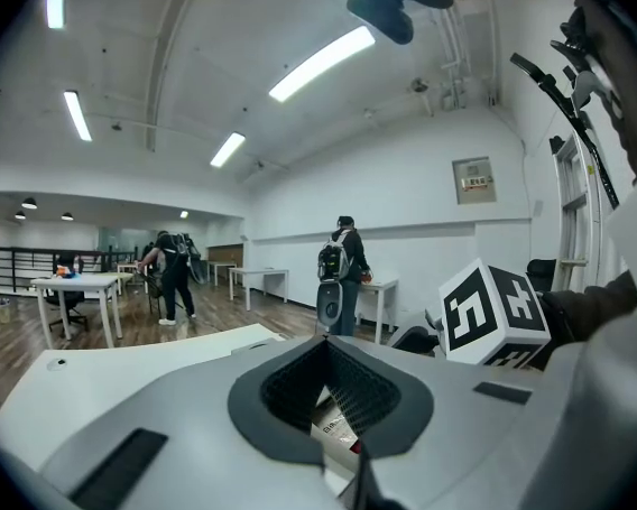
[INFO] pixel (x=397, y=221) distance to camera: 2.1 metres
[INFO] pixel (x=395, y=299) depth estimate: 2.2 metres
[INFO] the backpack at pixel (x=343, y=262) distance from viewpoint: 1.7 metres
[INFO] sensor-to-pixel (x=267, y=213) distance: 4.0 metres
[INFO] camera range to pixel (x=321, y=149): 2.9 metres
